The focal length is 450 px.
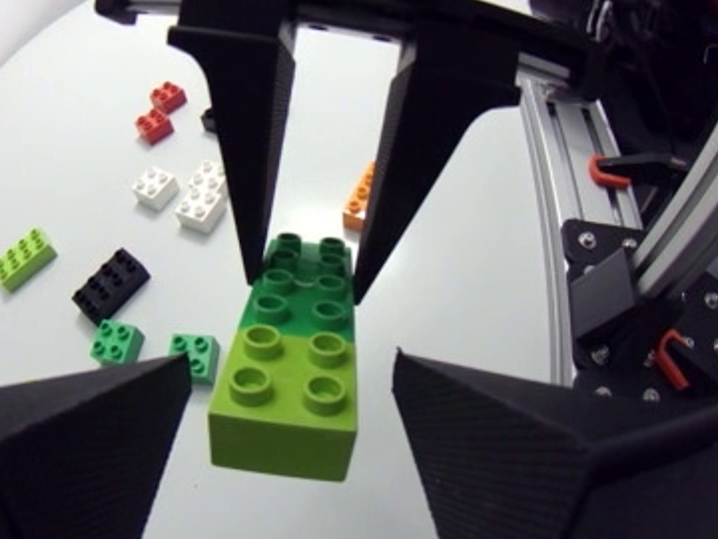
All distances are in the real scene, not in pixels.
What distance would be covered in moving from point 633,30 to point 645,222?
2.640 feet

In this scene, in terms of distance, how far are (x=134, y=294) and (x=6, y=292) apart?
0.150 meters

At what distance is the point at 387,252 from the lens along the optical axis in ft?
0.442

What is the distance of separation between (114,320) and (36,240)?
12.3cm

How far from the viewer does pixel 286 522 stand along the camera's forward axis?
254 millimetres

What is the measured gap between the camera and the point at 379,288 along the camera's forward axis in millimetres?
344

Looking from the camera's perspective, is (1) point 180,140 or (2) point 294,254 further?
(1) point 180,140

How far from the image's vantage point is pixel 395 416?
11.51 inches

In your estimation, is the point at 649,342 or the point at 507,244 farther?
the point at 507,244

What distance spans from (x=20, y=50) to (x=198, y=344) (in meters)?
0.775

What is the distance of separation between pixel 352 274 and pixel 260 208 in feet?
0.122

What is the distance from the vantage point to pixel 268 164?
0.397 feet

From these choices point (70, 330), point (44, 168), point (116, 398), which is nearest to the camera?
point (116, 398)

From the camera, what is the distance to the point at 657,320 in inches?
9.19

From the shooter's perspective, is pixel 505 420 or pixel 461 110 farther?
pixel 461 110

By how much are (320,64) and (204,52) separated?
44.2 cm

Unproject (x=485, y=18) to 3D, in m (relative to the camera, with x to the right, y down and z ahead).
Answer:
(0.039, -0.070, 0.113)

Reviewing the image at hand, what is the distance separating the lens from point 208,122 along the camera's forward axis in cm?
43.2

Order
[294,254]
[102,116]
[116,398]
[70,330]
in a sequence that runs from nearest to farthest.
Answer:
1. [116,398]
2. [294,254]
3. [70,330]
4. [102,116]

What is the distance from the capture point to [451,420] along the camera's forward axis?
83 millimetres

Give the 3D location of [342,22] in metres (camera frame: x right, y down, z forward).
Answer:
(-0.003, -0.072, 0.120)

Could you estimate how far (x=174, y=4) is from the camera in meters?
0.116

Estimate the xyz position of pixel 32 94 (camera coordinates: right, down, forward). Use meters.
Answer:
(-0.488, -0.266, 0.520)
